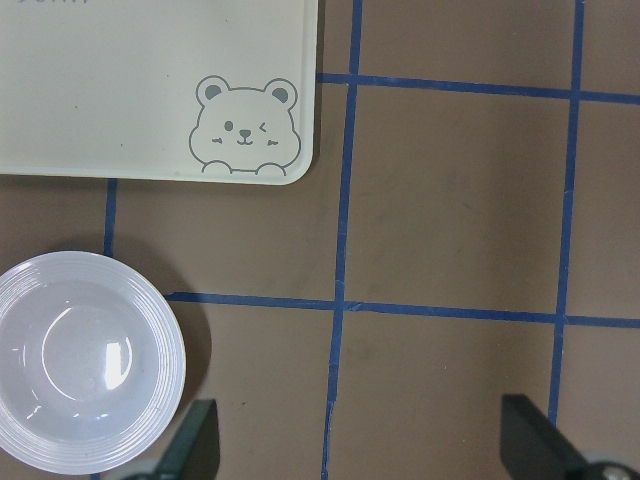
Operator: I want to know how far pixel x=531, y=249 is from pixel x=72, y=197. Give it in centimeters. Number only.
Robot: 49.0
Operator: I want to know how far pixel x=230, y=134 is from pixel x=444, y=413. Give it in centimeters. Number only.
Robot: 37.5
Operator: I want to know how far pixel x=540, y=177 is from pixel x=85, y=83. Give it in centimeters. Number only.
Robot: 49.0
